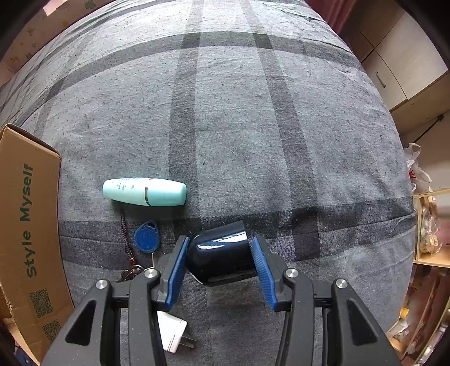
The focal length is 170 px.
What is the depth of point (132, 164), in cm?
16.3
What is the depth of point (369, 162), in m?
0.163
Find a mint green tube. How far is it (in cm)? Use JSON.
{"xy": [136, 191], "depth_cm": 13.9}
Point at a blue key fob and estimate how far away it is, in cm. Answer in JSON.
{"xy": [146, 234], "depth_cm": 15.2}
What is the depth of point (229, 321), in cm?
14.0
